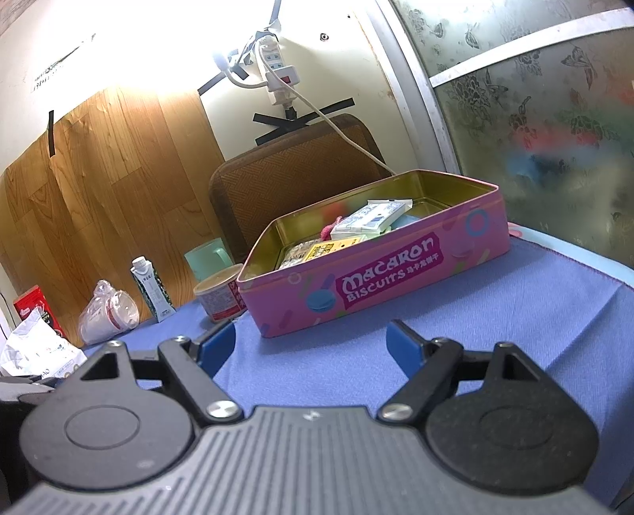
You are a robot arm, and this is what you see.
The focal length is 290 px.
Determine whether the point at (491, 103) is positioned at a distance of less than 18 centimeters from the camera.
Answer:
no
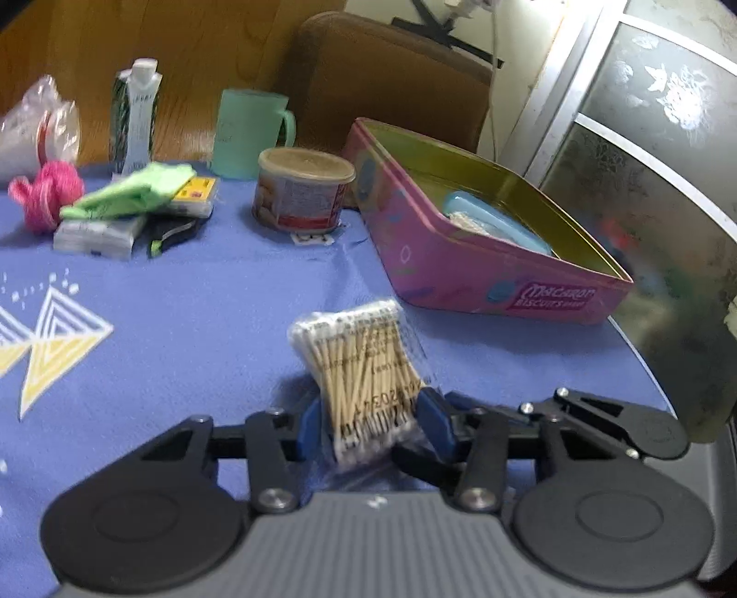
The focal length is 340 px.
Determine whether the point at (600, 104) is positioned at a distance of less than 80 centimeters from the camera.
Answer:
yes
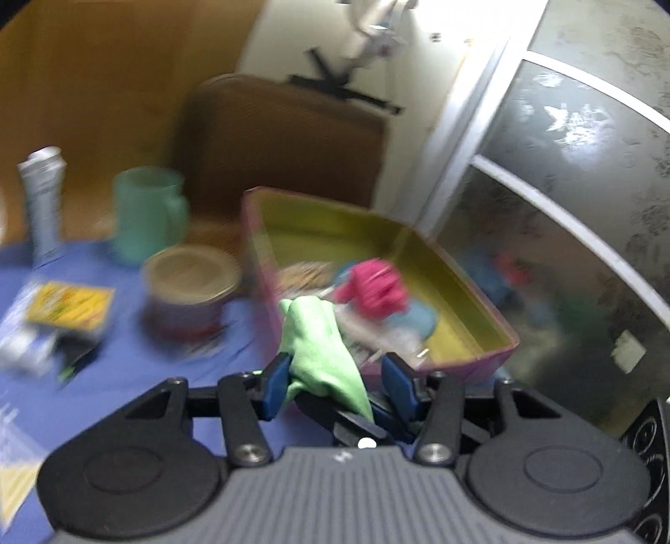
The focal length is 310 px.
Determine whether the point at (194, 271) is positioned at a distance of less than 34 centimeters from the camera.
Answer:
yes
